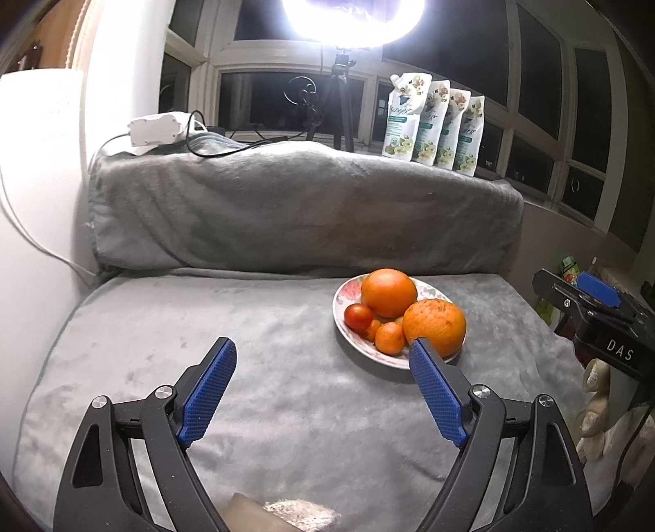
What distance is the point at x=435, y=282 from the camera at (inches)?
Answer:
It's roughly 16.9 inches from the lens.
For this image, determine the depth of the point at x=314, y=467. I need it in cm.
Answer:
16.3 centimeters from the camera.
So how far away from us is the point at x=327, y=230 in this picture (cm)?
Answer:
Looks like 36.8 centimeters.
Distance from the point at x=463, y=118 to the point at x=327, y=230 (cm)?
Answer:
The distance is about 51.4 centimeters.
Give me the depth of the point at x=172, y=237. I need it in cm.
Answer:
Depth: 34.7 centimeters.
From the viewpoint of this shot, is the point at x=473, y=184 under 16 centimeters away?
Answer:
No.
